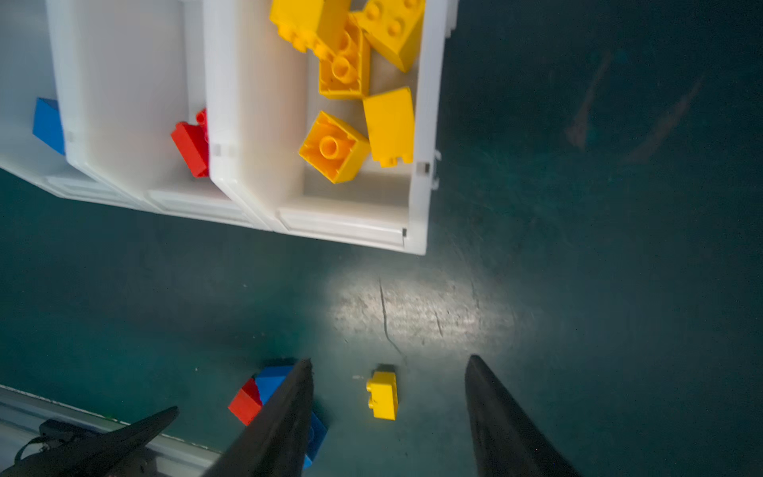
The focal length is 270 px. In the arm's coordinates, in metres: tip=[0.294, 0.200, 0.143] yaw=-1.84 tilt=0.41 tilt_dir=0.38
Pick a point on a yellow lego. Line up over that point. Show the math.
Yellow lego: at (335, 150)
Going straight down, the gripper lands at: (419, 263)
Error right in the picture ≈ -0.055 m
Error up in the picture ≈ 0.083 m
Picture right, in the arm's axes = (cos(yaw), sin(yaw)) = (cos(-1.84), sin(-1.84)) = (-0.266, -0.964)
Picture up, in the arm's axes = (-sin(yaw), cos(yaw)) = (0.964, -0.266)
Move = error right × picture right + error up × picture up = -0.055 × (-0.266, -0.964) + 0.083 × (0.964, -0.266) = (0.095, 0.031) m
Target = tip + move = (0.294, 0.200) + (0.095, 0.031) = (0.389, 0.231) m
Distance to move = √(0.095² + 0.031²) = 0.100 m
Already lined up (within 0.02 m)? 0.100 ≥ 0.02, so no
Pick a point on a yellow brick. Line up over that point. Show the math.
Yellow brick: at (388, 108)
Going straight down, the gripper lands at: (419, 263)
Error right in the picture ≈ -0.018 m
Error up in the picture ≈ 0.107 m
Picture right, in the arm's axes = (cos(yaw), sin(yaw)) = (cos(-1.84), sin(-1.84)) = (-0.266, -0.964)
Picture up, in the arm's axes = (-sin(yaw), cos(yaw)) = (0.964, -0.266)
Move = error right × picture right + error up × picture up = -0.018 × (-0.266, -0.964) + 0.107 × (0.964, -0.266) = (0.108, -0.011) m
Target = tip + move = (0.294, 0.200) + (0.108, -0.011) = (0.402, 0.189) m
Distance to move = √(0.108² + (-0.011)²) = 0.109 m
Already lined up (within 0.02 m)? 0.109 ≥ 0.02, so no
